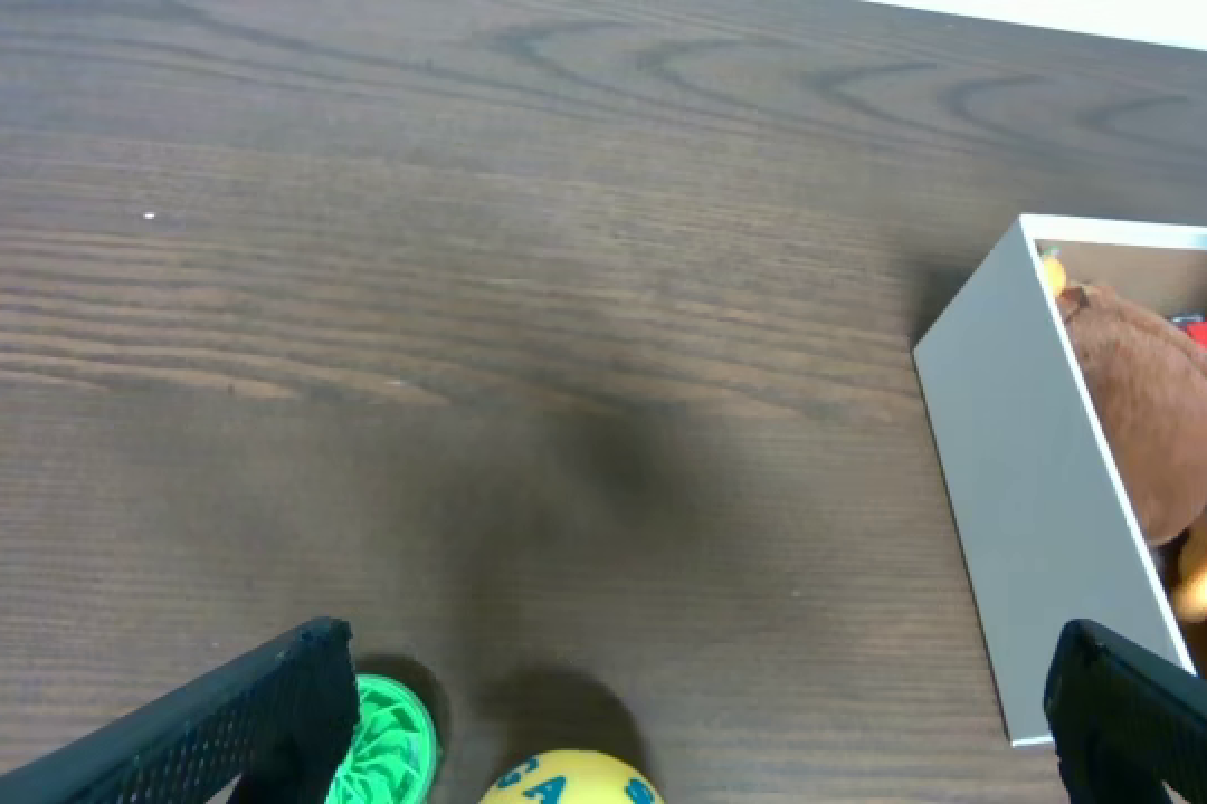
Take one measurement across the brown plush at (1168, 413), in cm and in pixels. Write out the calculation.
True size ≈ 8.4 cm
Edges: (1126, 301), (1204, 505)
Size in pixels = √((1204 - 1126)² + (505 - 301)²) = 218 px
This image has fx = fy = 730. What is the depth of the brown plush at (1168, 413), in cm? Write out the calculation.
Distance from the camera = focal length · true size / size in pixels = 730 · 8.4 / 218 = 28.1 cm
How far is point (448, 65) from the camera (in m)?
0.417
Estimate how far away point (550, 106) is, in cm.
41.4
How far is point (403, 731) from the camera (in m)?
0.231
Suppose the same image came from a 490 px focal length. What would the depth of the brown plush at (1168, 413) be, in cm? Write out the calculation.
Distance from the camera = focal length · true size / size in pixels = 490 · 8.4 / 218 = 18.9 cm
